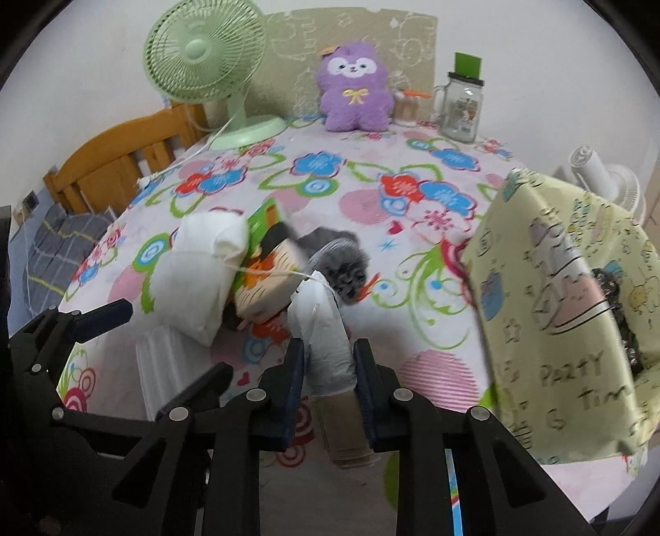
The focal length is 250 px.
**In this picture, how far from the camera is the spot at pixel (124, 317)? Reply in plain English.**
The depth of the spot at pixel (124, 317) is 14.4 cm.

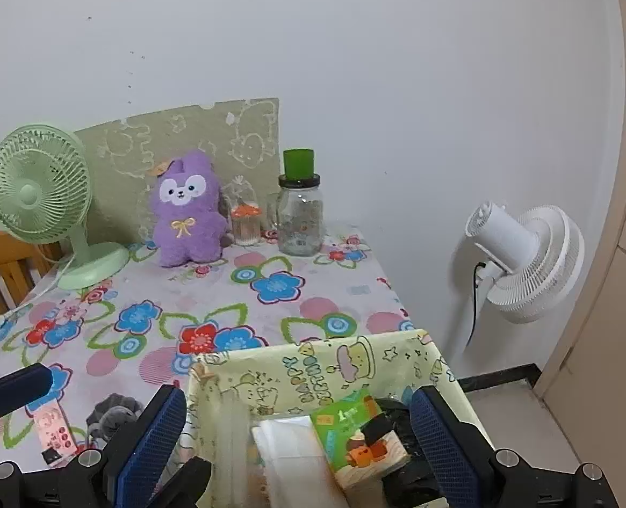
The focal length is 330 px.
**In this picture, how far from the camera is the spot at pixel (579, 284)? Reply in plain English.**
The depth of the spot at pixel (579, 284) is 89.1 cm.

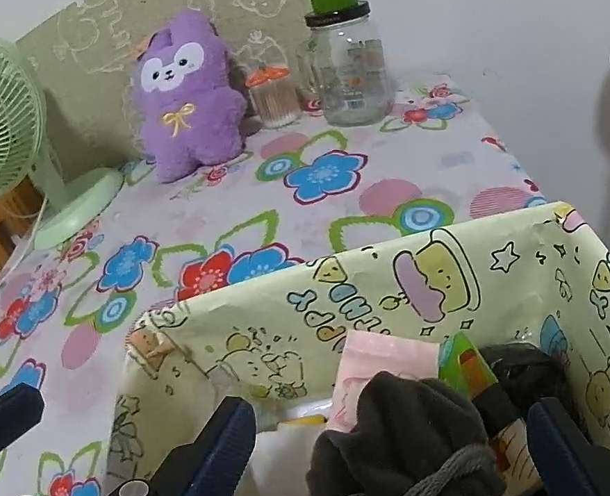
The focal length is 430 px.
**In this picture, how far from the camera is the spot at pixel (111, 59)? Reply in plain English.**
The depth of the spot at pixel (111, 59) is 55.4 cm.

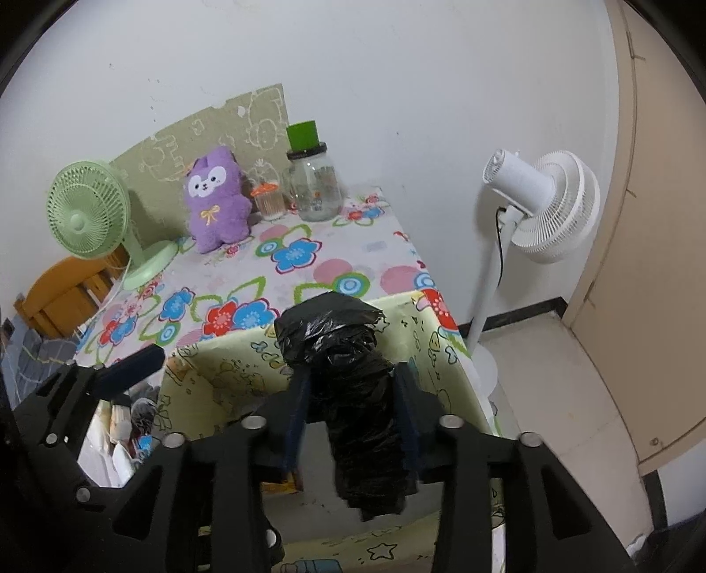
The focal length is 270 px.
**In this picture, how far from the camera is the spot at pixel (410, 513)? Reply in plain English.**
The depth of the spot at pixel (410, 513) is 14.6 cm.

